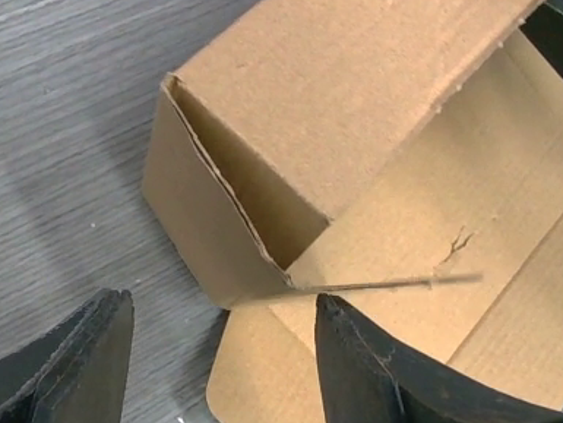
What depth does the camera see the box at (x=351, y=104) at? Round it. roughly 0.13 meters
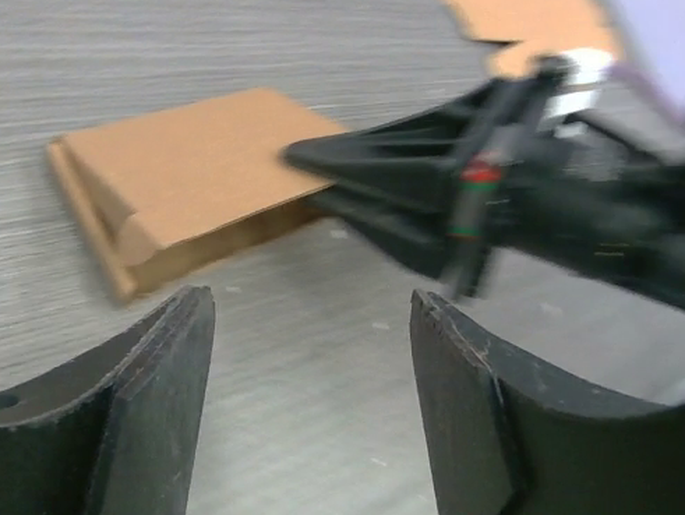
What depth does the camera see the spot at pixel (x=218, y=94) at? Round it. roughly 0.34 meters
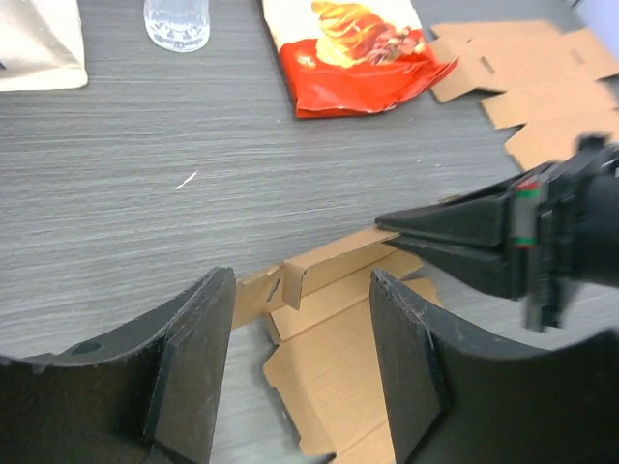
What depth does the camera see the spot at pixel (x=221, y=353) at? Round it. roughly 0.13 meters
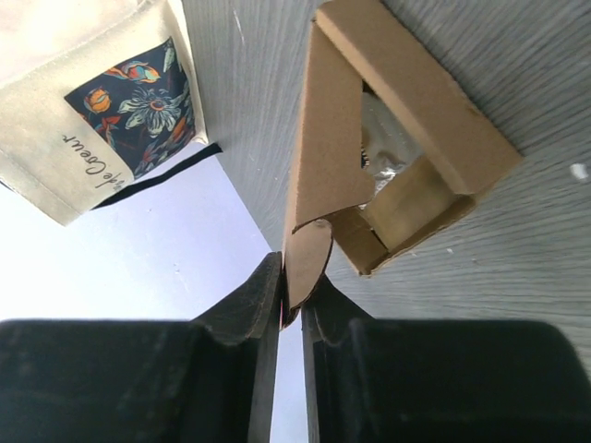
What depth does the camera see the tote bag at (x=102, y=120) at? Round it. roughly 0.41 meters
